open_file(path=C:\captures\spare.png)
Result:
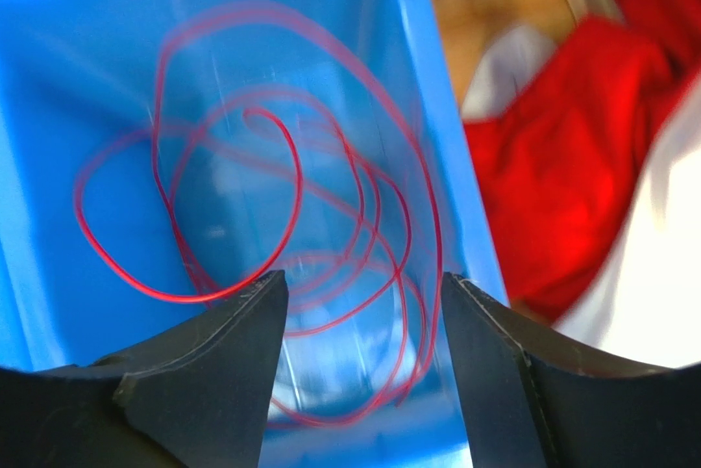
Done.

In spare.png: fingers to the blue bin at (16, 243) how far 11.4 cm
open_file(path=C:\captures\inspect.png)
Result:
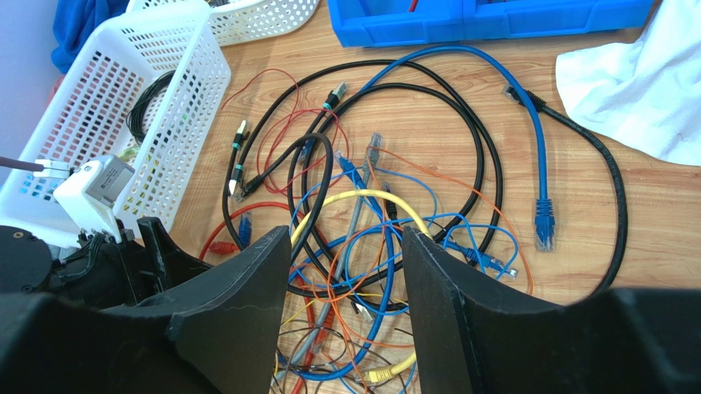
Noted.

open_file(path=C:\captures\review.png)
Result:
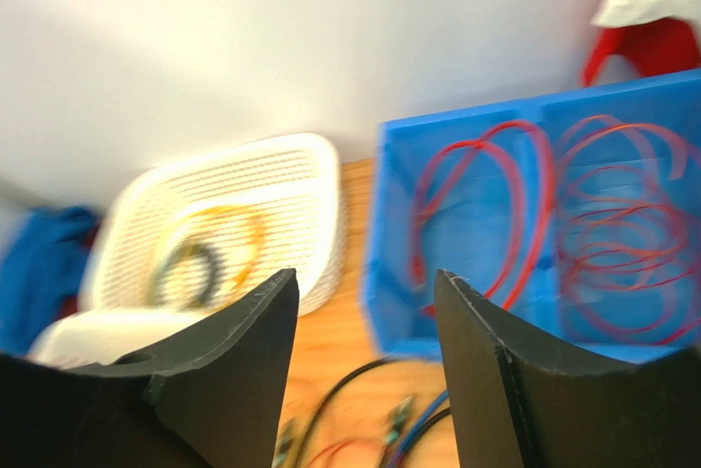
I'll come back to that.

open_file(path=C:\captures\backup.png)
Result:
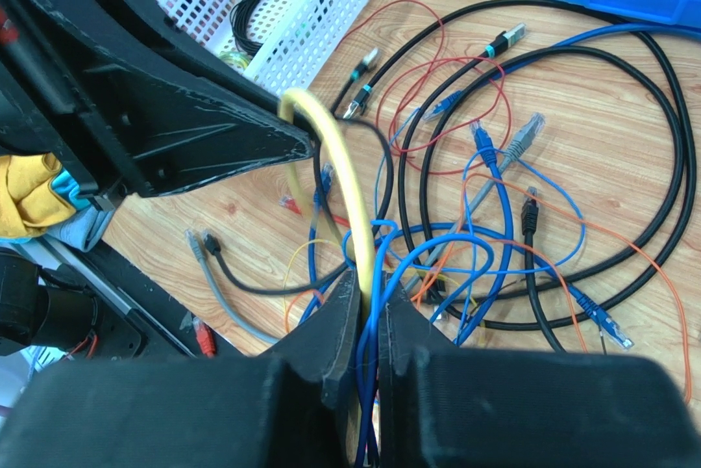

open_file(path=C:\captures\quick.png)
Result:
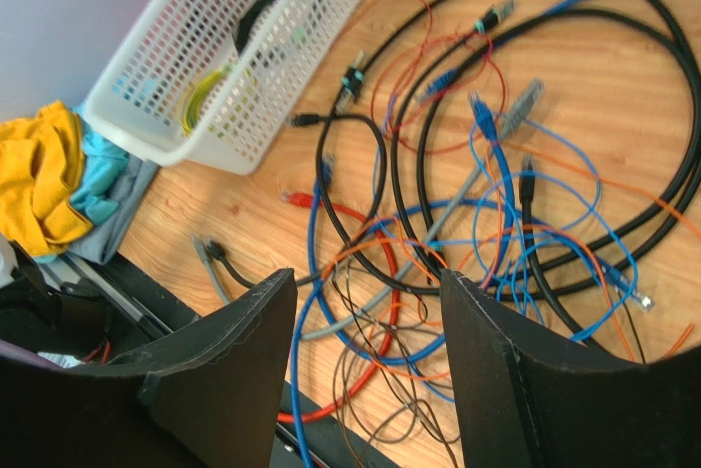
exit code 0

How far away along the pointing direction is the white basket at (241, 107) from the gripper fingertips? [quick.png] 26.5 cm
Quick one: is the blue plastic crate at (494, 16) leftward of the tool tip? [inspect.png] No
